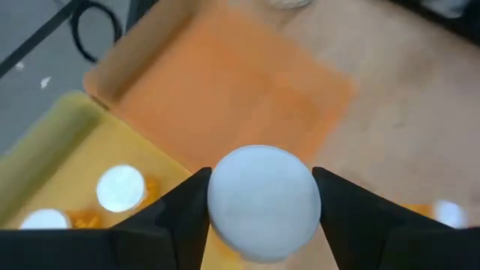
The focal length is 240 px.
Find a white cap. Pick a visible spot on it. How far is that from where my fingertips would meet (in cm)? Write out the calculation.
Where the fingertips would meet: at (264, 179), depth ≈ 11.0 cm
White cap: at (262, 199), depth ≈ 9.1 cm
Forward = object depth - fingertip depth = 9.1 - 11.0 = -1.9 cm
Right of the fingertips ≈ -0.3 cm
Down from the fingertips ≈ 0.4 cm
Total distance = √(forward² + right² + down²) = √((-1.9)² + (-0.3)² + 0.4²) = 2.0 cm
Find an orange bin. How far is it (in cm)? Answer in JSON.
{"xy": [224, 97], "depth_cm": 33.1}
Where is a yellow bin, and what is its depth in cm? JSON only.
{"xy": [67, 150], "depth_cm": 29.7}
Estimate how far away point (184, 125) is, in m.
0.319
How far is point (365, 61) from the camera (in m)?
0.353
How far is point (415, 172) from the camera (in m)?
0.312
